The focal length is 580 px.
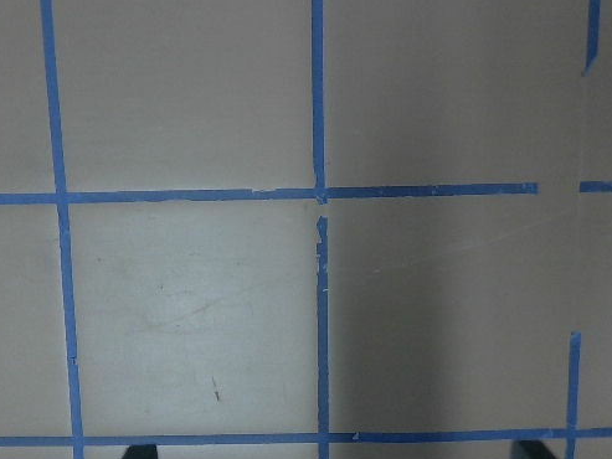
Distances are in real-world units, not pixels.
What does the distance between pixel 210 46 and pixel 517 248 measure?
33.5 centimetres

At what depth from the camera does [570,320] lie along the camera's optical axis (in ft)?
1.804

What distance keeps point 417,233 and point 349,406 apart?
0.587 ft

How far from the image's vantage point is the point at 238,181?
0.529 meters

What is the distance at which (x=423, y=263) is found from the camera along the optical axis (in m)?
0.541

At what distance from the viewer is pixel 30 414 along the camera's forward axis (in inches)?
21.55

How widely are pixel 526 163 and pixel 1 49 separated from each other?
1.587ft

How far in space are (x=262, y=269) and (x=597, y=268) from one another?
0.313 metres

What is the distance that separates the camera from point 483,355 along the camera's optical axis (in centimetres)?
55.2

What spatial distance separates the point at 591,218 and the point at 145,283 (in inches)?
16.46

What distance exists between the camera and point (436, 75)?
52.3cm

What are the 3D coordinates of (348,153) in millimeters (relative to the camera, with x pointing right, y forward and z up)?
(38, 528, 69)

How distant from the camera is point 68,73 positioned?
0.514 meters

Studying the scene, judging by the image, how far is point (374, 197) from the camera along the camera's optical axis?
53.3cm

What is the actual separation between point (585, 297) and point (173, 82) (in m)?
0.430

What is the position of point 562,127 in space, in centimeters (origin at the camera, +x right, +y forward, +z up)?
(23.1, 53.0, 9.2)

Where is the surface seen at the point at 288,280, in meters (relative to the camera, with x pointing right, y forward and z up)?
(-0.016, 0.540, -0.049)

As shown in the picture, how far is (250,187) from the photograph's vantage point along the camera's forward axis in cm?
52.9
